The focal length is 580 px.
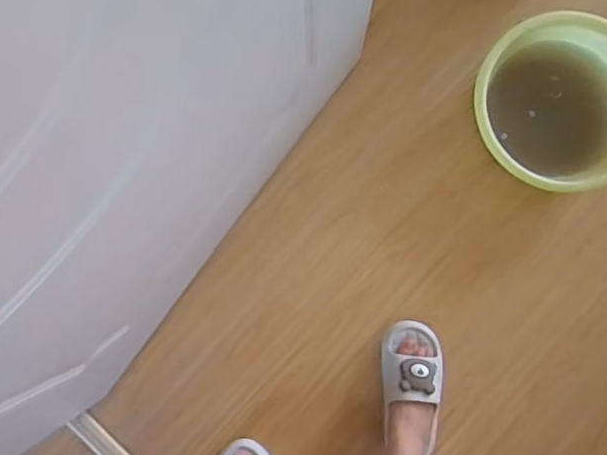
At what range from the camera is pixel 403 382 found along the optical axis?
1061mm

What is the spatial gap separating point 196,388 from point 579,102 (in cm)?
92.1

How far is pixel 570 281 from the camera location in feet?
3.785

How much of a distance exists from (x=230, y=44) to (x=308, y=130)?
0.452m

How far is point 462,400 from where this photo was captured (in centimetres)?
114.9

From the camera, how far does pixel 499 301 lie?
1.143 meters

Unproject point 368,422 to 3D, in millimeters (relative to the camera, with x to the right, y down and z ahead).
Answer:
(127, 378, 1141)

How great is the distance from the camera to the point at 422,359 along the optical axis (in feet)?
3.550

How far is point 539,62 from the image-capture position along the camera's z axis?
1.090 meters

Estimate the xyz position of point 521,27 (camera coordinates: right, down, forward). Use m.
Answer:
(0.410, -0.377, 1.084)

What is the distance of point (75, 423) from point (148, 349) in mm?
190

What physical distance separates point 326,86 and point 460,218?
14.61 inches

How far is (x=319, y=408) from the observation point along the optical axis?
1.143m

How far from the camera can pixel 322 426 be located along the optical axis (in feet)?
3.743

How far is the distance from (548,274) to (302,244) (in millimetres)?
492

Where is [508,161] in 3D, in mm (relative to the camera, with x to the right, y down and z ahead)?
(369, -120, 1045)

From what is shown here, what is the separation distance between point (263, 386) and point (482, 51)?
31.19 inches

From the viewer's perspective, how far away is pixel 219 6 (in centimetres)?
69.8
